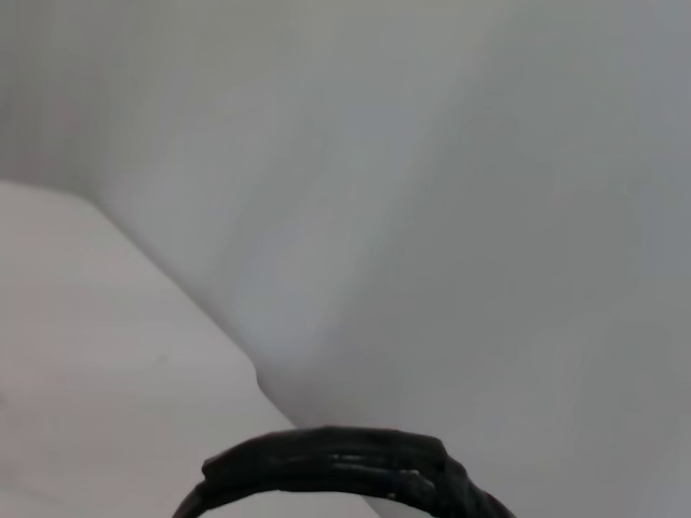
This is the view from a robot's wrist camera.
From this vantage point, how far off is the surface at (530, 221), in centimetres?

46.6 cm.

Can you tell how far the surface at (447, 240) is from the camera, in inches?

20.1 in.

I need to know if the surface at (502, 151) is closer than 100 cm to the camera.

Yes.

